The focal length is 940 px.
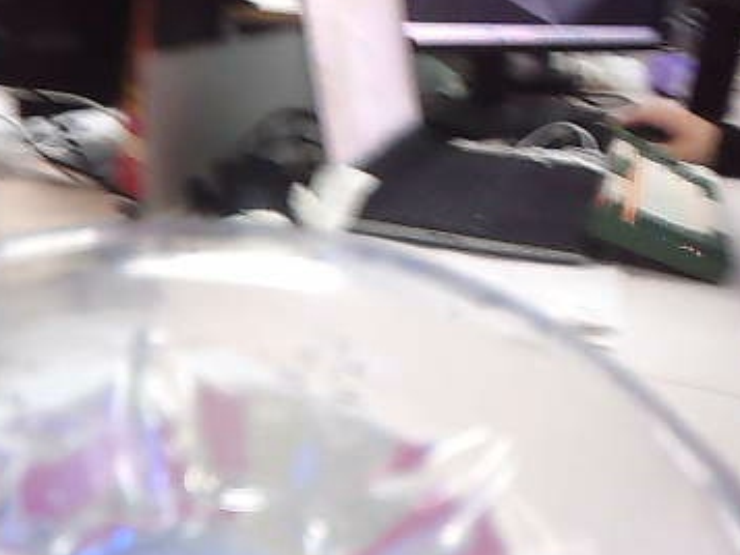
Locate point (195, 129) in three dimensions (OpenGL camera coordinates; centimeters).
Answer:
(-18.1, 15.4, -97.5)

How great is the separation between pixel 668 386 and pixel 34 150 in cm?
75.9

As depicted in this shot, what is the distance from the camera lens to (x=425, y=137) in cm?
121.7

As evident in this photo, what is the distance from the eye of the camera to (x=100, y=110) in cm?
108.2

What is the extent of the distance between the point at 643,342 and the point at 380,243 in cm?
27.7

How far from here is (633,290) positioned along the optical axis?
826 mm

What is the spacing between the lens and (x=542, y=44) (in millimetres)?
1417

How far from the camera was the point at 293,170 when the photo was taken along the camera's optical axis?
1.048m

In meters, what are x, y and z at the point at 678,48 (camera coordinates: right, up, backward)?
(0.627, 0.465, -1.977)

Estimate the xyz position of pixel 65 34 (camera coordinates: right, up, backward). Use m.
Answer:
(-0.331, 0.264, -1.018)

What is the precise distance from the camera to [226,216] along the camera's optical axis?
94.1 cm

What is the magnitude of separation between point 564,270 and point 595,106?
0.787 meters

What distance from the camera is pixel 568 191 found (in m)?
1.037

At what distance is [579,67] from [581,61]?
1.21 inches

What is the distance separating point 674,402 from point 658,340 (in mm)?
103

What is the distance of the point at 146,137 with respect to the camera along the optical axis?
91.7cm

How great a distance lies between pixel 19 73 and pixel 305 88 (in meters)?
0.325

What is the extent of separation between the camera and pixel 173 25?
1028 mm
